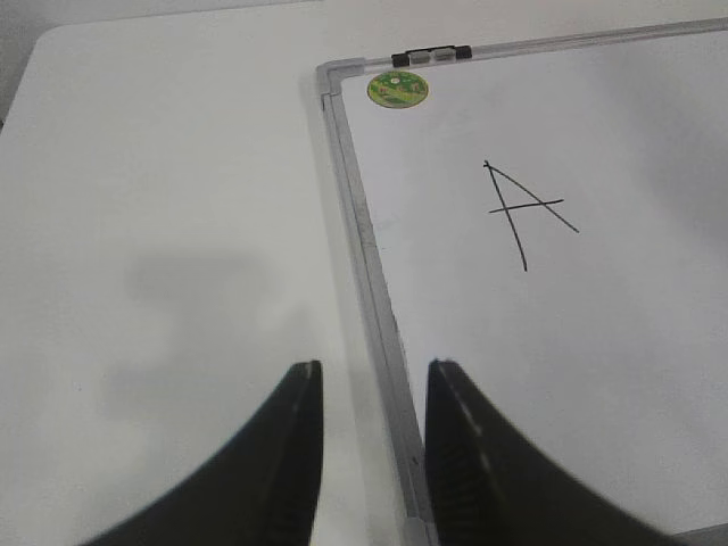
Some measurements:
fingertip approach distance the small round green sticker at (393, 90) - 43.8 centimetres
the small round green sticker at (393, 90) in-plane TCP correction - 2.1 centimetres to the right; 3.1 centimetres up
